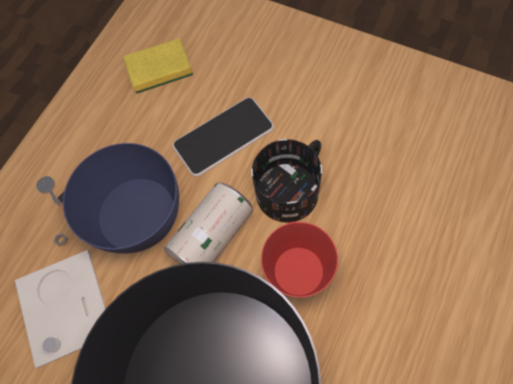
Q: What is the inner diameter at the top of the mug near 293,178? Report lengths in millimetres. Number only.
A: 92
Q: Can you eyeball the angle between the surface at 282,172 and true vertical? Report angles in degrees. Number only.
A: 90
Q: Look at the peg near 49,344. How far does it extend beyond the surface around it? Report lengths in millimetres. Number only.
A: 15
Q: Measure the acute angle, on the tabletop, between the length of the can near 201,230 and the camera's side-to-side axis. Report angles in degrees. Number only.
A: 54
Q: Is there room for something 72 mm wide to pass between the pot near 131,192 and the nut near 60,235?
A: no
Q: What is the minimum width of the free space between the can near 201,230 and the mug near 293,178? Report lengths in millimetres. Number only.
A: 12
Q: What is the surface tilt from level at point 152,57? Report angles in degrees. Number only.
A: 0
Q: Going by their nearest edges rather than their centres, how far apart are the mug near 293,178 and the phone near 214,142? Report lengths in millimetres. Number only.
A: 51
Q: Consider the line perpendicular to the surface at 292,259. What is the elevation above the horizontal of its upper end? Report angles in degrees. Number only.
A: 90
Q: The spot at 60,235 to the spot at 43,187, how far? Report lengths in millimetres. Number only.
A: 88
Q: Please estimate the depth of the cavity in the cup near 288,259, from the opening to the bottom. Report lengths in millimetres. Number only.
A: 71
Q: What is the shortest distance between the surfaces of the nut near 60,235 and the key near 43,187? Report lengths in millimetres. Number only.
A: 47
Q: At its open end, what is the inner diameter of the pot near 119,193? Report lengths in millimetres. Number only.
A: 148
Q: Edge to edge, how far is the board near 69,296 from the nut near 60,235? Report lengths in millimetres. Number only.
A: 24
